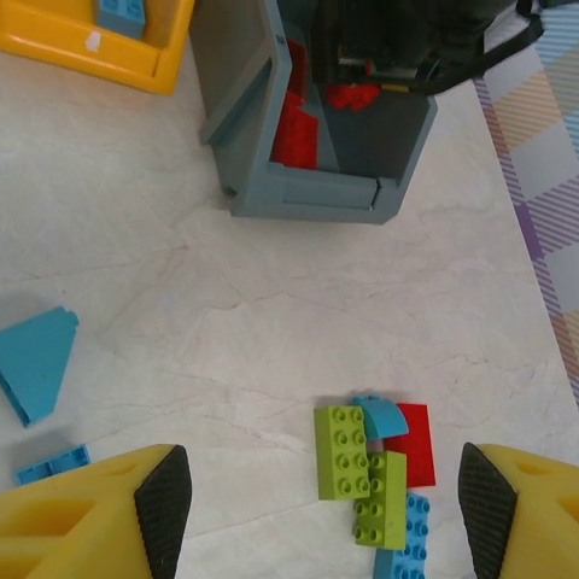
**how far ahead along the gripper direction is the longest lime brick at (340,434)
A rough figure will do.**
The forward offset of the longest lime brick at (340,434) from the gripper's fingertips along the gripper's pointing direction is 19 centimeters.

**For the fingertips to meet the dark grey plastic bin at (369,150), what sideways, vertical and forward/back shift is required? A rough figure will do.**
Getting the fingertips onto the dark grey plastic bin at (369,150) requires moving 4 centimeters to the right, 0 centimeters up and 37 centimeters forward.

**Lateral offset direction of the longest lime brick at (340,434) relative to the TCP: left or right?**
To grasp the longest lime brick at (340,434), the jaws have to slide right.

**Compute the distance between the fingertips and the blue brick at (389,561). A rough figure will do.**
Measured from the fingertips, the blue brick at (389,561) is 29 centimeters away.

